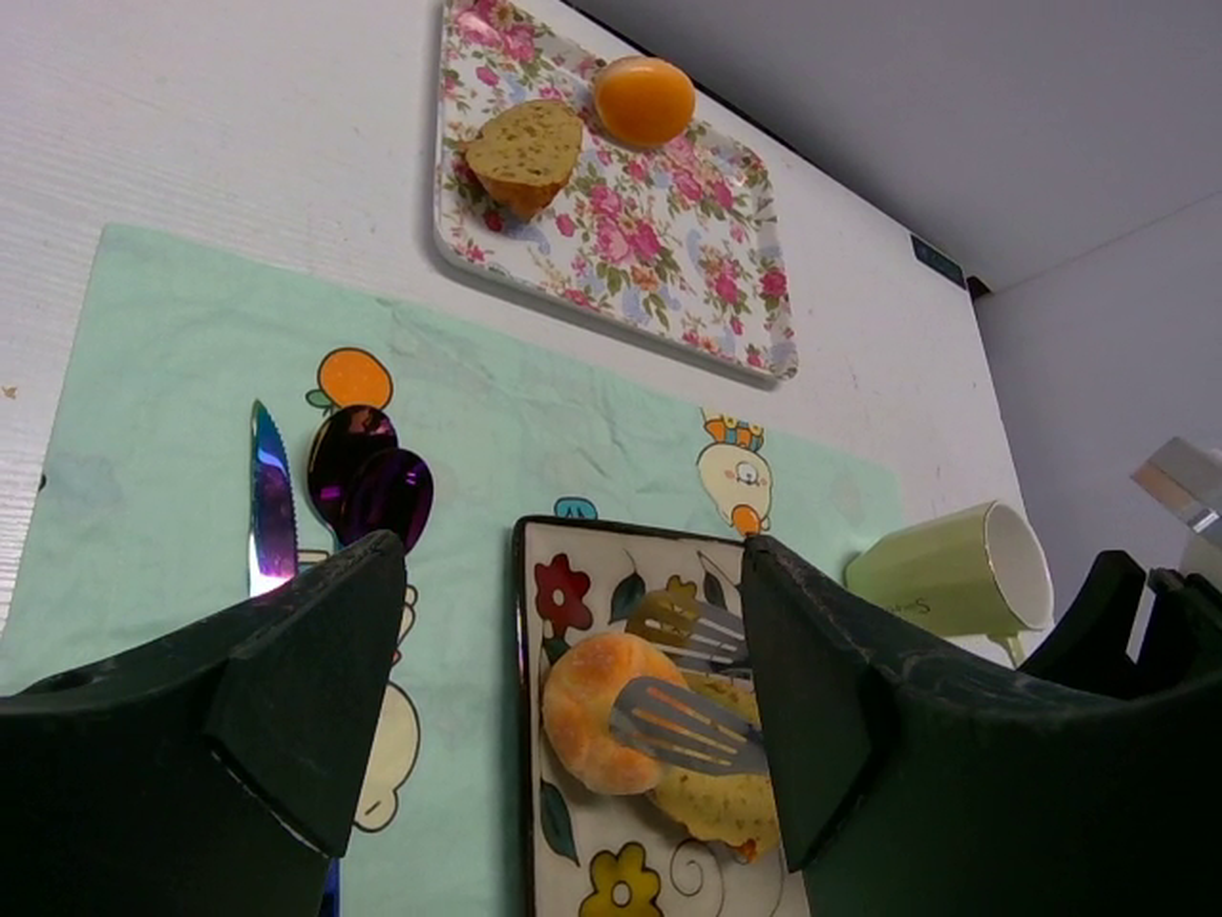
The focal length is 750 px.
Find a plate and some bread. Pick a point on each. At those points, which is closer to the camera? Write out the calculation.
Plate: pixel (655, 243), depth ≈ 52.2 cm
Bread: pixel (583, 686), depth ≈ 32.4 cm
Compare the depths: 32.4 < 52.2
Closer: bread
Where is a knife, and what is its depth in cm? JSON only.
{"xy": [273, 520], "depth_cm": 31.0}
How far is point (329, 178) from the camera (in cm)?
37.9
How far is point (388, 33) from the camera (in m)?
0.435
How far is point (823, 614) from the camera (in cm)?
9.9
